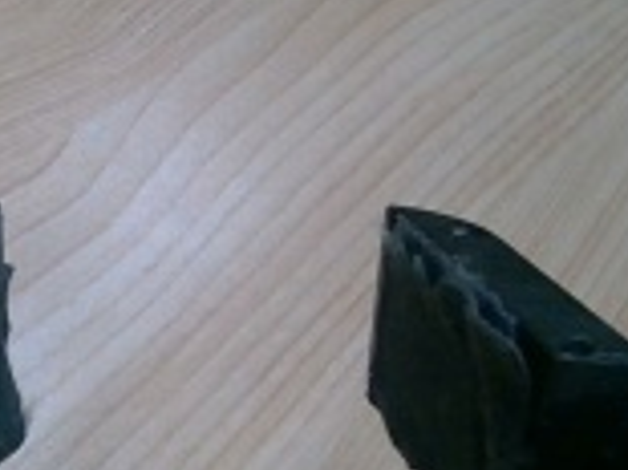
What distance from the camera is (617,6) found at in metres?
0.332

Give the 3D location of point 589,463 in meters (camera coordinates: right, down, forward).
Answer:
(0.022, 0.019, 0.080)

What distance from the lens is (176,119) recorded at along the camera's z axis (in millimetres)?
209

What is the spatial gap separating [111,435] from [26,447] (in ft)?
0.054

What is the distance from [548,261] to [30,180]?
13.5 centimetres

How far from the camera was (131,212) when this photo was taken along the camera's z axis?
18.9 centimetres

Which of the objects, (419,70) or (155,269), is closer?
(155,269)

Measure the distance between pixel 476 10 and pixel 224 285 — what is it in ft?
0.476

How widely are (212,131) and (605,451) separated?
0.485ft

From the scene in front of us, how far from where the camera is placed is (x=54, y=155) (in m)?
0.187

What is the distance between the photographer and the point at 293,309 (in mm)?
196

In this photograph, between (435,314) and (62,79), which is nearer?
(435,314)

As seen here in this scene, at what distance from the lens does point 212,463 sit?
0.167m

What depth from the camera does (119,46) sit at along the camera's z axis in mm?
214

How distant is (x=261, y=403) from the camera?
0.588ft

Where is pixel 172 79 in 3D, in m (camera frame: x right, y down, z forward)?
(-0.035, -0.038, 0.216)

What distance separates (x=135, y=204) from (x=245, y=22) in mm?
73

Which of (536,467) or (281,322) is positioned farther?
(281,322)

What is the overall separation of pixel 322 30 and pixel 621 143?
9.8 centimetres

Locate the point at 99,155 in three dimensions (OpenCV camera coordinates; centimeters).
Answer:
(-4.8, -1.8, 19.3)

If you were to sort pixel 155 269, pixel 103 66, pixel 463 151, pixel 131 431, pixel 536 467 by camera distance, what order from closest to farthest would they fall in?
1. pixel 536 467
2. pixel 131 431
3. pixel 155 269
4. pixel 103 66
5. pixel 463 151

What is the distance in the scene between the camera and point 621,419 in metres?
0.079

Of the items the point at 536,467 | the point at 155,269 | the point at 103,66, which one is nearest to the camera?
the point at 536,467
